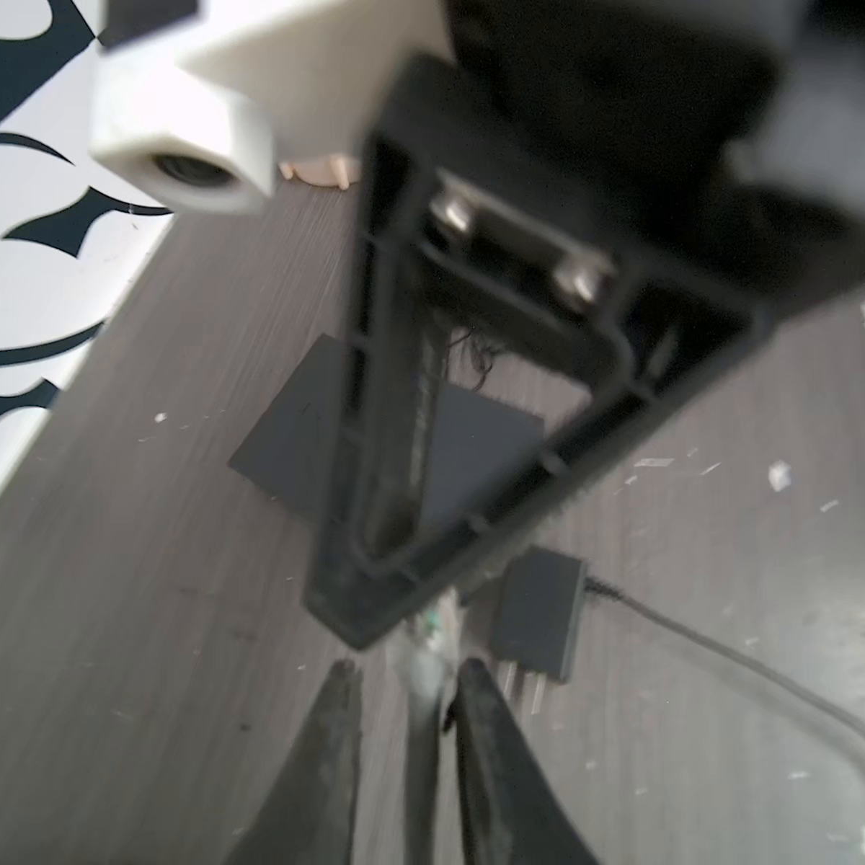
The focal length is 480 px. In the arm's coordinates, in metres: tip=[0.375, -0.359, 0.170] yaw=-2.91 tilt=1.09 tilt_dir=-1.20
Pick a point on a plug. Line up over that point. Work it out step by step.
Plug: pixel (432, 629)
Spot straight below the gripper: (492, 736)
Offset right in the image ≈ 0.008 m (measured in the arm's xy plane; from this camera angle, the point appears left of the landing spot)
Offset up in the image ≈ 0.009 m
Image right, in the arm's axes = (cos(yaw), sin(yaw)) = (cos(-2.91), sin(-2.91)) = (-0.973, -0.230)
Image up, in the arm's axes = (-sin(yaw), cos(yaw)) = (0.230, -0.973)
Move = offset right · image right + offset up · image up = 0.008 · (-0.973, -0.230) + 0.009 · (0.230, -0.973) = (-0.006, -0.011) m
Target = tip + move = (0.375, -0.359) + (-0.006, -0.011) = (0.369, -0.370) m
Distance to move = √((-0.006)² + (-0.011)²) = 0.013 m
Lined up before the move (within 0.02 m)? 0.013 < 0.02, so yes
